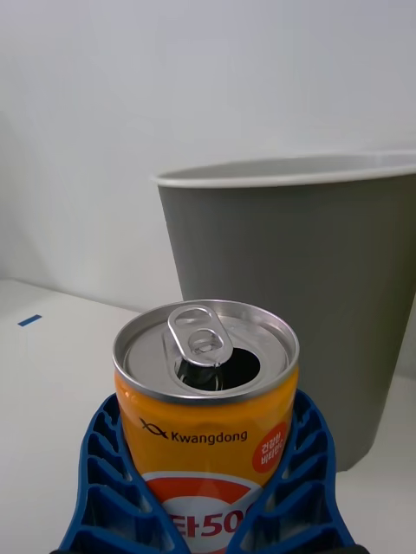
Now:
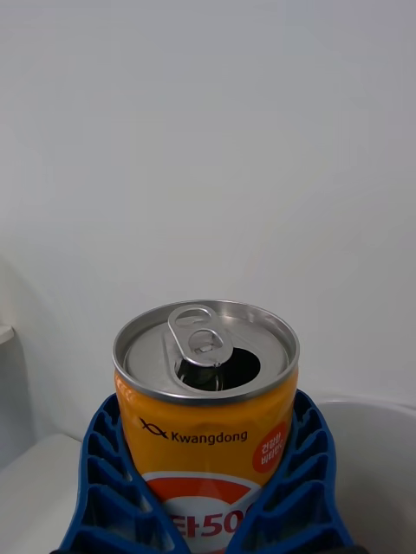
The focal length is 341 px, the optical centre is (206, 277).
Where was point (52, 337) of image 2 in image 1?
[15, 160]
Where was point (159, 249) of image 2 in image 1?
[145, 11]
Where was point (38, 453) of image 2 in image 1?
out of view
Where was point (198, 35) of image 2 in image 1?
out of view
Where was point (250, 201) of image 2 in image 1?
out of view
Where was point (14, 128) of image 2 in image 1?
out of view
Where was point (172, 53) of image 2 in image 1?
out of view
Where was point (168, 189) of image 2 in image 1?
out of view
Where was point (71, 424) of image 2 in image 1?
[24, 269]
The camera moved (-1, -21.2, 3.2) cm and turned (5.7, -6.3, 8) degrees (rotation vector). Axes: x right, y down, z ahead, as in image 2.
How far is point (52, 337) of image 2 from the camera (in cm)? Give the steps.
Same point in image 1: (15, 160)
Lens distortion: small
With the camera's turn undone = (15, 160) rotated by (-5.7, 6.3, -8) degrees = (55, 225)
Disparity in y = 225 - 337 = -112 px
Pixels from centre = 225 - 277 = -52 px
Depth = (focal length × move down - pixels from centre × move ahead) / disparity = (341 × (-21.2) - (-52) × 3.2) / (-112) = (-7229.2 - (-166.4)) / (-112) = -7062.8 / (-112) = 63.1 cm
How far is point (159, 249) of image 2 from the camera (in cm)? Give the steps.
Same point in image 1: (145, 11)
Lens distortion: too large to triangulate
Depth ≈ 36.8 cm
